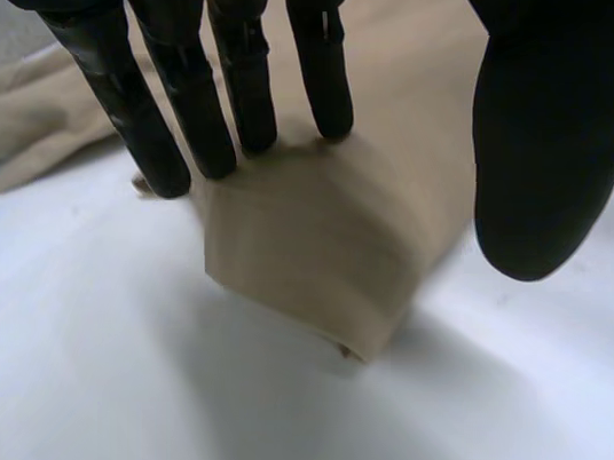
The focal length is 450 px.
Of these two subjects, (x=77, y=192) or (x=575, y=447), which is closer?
(x=575, y=447)

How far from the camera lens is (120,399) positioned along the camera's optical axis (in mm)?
191

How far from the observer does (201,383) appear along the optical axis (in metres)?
0.19

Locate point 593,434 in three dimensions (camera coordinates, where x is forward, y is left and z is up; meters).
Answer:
(0.147, -0.097, -0.069)

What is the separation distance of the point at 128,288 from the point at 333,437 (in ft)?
0.43

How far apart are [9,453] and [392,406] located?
0.510 ft

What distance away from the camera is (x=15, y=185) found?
334 millimetres

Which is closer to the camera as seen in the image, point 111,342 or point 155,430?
point 155,430

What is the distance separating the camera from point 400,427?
16.3 cm

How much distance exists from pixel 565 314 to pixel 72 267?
24.7 cm

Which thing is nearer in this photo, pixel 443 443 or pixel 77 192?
pixel 443 443

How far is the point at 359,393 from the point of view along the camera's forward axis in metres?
0.17

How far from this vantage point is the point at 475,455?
15.1 centimetres

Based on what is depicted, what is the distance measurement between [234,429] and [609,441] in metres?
0.13

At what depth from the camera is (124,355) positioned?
0.21 m

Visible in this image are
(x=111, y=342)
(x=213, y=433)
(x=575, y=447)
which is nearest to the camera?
(x=575, y=447)

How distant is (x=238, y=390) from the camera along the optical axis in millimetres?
183

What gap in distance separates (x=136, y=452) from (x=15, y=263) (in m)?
0.16

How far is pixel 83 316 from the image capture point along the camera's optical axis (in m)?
0.23

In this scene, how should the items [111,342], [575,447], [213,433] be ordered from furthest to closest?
1. [111,342]
2. [213,433]
3. [575,447]

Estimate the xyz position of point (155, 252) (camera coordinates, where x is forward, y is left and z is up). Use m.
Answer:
(0.247, 0.083, -0.012)

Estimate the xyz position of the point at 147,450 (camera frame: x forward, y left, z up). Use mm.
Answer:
(172, 62, -85)
